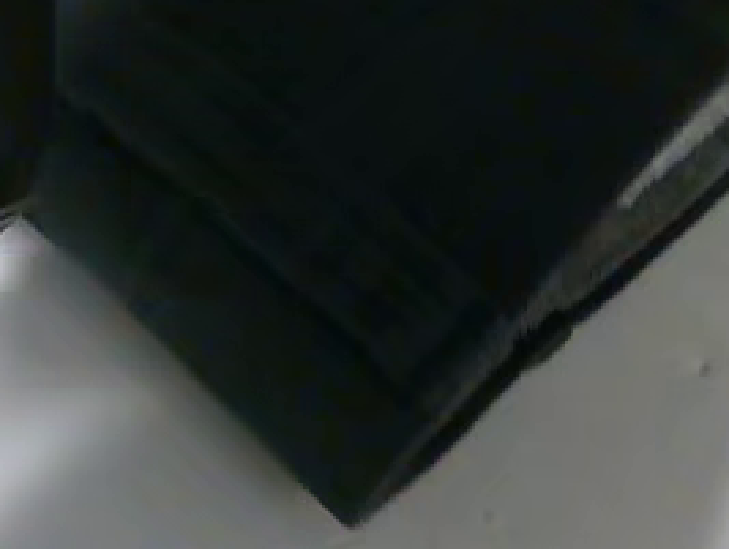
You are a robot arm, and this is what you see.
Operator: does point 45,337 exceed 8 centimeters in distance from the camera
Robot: Yep.
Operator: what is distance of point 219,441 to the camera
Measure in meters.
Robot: Around 0.133 meters.
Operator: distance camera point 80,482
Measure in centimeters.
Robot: Around 12.6 centimeters.
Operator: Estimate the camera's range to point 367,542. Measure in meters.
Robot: Around 0.130 meters.
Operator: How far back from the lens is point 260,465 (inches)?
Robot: Around 5.2 inches.
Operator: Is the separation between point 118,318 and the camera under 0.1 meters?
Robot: Nope.
